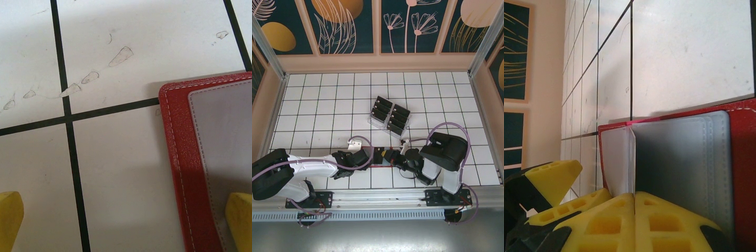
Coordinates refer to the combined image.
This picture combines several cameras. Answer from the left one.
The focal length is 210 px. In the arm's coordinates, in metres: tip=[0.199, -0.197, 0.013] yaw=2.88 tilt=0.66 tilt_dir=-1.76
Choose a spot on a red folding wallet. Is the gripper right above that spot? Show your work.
Red folding wallet: at (177, 157)
Where the gripper would land: (125, 199)
Offset right in the image ≈ 0.025 m
Offset up in the image ≈ 0.020 m
Image right, in the arm's axes = (cos(yaw), sin(yaw)) = (cos(2.88), sin(2.88)) = (-0.966, 0.259)
Image up, in the arm's axes = (-sin(yaw), cos(yaw)) = (-0.259, -0.966)
Move = offset right × image right + offset up × image up = 0.025 × (-0.966, 0.259) + 0.020 × (-0.259, -0.966) = (-0.029, -0.013) m
Goal = tip + move = (0.199, -0.197) + (-0.029, -0.013) = (0.170, -0.210) m
Length of the move = √((-0.029)² + (-0.013)²) = 0.032 m
Lined up (within 0.02 m)? 0.032 ≥ 0.02, so no
